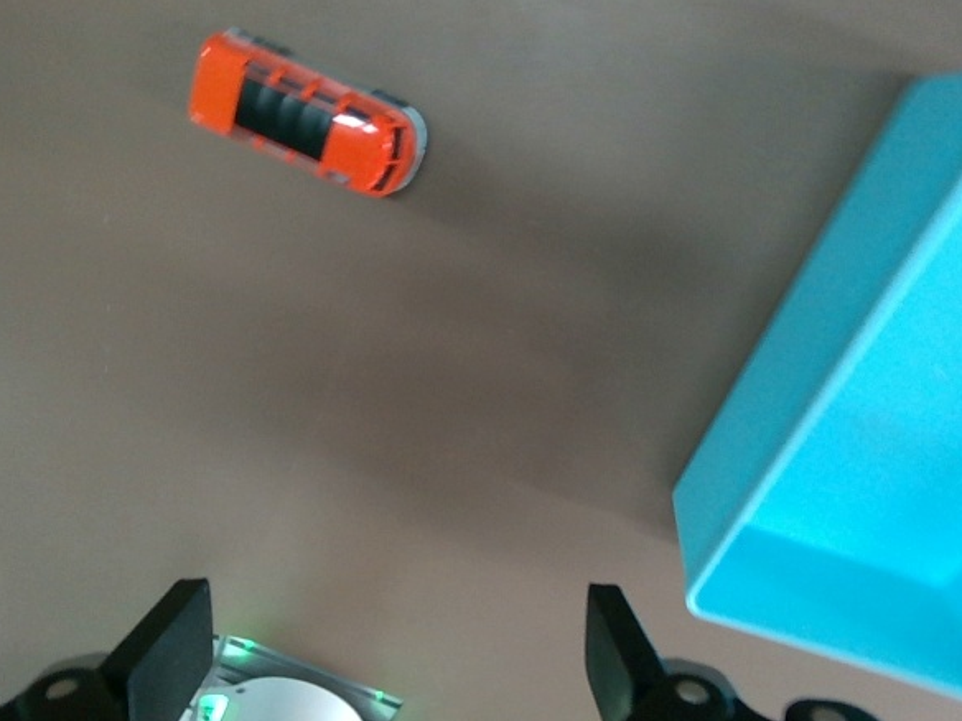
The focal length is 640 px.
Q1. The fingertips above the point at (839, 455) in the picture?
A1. No.

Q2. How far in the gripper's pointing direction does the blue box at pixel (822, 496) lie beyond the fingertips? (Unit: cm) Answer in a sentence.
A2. The remaining forward travel before the fingers are even with the blue box is 27.1 centimetres.

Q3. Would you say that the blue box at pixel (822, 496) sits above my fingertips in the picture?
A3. Yes.

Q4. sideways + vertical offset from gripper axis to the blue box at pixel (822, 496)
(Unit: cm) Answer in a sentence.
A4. The sideways and vertical offset from the gripper's axis to the blue box at pixel (822, 496) is 27.6 centimetres to the right and 6.2 centimetres down.

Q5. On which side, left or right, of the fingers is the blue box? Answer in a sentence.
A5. For alignment with the blue box, the direction of travel is right.

